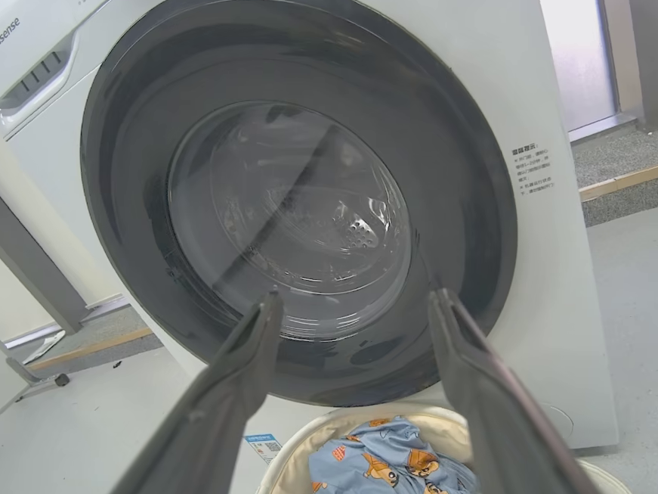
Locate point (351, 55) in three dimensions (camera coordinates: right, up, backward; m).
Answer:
(0.018, 0.154, -0.298)

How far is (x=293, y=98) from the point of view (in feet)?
1.159

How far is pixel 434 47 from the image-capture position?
31.0 centimetres

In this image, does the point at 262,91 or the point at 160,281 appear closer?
the point at 262,91

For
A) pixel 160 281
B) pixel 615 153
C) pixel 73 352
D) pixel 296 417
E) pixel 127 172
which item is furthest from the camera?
pixel 73 352

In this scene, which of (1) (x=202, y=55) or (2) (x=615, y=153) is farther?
(2) (x=615, y=153)

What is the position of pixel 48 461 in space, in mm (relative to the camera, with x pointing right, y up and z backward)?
(-918, -700, -1231)

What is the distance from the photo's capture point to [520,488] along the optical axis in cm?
5.8

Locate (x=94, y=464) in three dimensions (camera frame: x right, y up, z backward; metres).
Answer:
(-0.683, -0.632, -1.097)

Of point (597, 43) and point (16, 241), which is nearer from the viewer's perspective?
point (597, 43)

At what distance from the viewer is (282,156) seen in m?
0.421

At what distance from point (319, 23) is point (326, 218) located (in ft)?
0.707

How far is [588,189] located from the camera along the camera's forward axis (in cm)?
93.8

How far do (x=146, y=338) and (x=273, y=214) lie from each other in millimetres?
1463

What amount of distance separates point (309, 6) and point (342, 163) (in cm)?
15.4

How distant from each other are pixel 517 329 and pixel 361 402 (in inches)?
8.62

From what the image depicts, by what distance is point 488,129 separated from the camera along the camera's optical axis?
291 mm

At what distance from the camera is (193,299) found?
0.520 metres

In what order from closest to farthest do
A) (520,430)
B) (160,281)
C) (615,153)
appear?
(520,430) → (160,281) → (615,153)

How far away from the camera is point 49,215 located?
5.896 feet

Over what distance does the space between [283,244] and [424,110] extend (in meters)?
0.261

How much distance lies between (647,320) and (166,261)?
0.839 meters

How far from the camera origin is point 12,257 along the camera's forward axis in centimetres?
182.3
